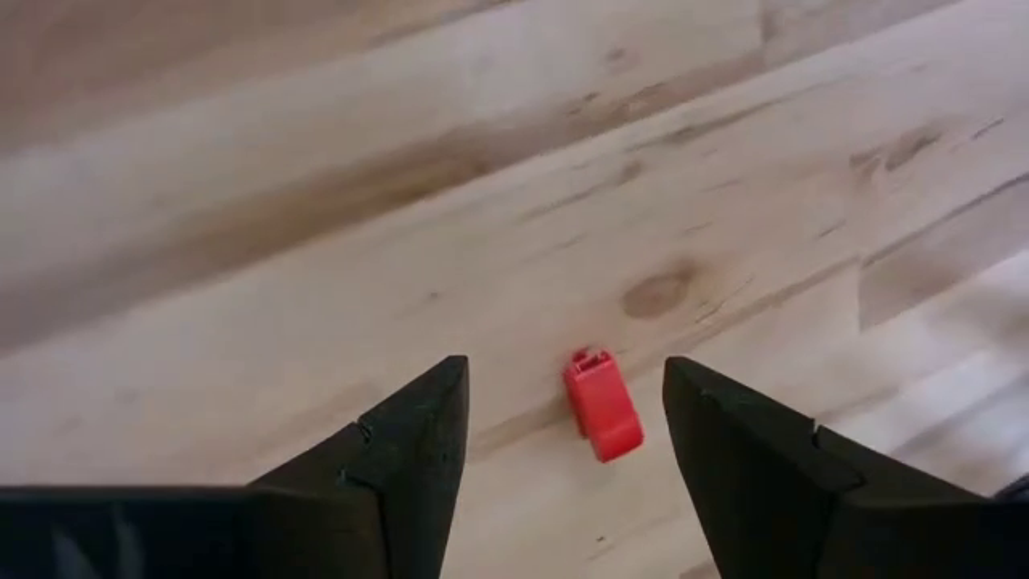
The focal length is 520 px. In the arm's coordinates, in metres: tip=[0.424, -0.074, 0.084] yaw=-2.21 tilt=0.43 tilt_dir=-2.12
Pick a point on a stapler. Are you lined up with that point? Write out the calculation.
Stapler: at (603, 404)
Going straight down, the gripper lands at: (457, 291)
Gap right in the image ≈ 0.045 m
Gap up in the image ≈ -0.042 m
Image right, in the arm's axes = (cos(yaw), sin(yaw)) = (cos(-2.21), sin(-2.21)) = (-0.597, -0.803)
Image up, in the arm's axes = (-sin(yaw), cos(yaw)) = (0.803, -0.597)
Move = gap right × image right + gap up × image up = 0.045 × (-0.597, -0.803) + (-0.042) × (0.803, -0.597) = (-0.061, -0.011) m
Goal = tip + move = (0.424, -0.074) + (-0.061, -0.011) = (0.363, -0.085) m
Length of the move = √((-0.061)² + (-0.011)²) = 0.062 m
Lined up (within 0.02 m)? 0.062 ≥ 0.02, so no
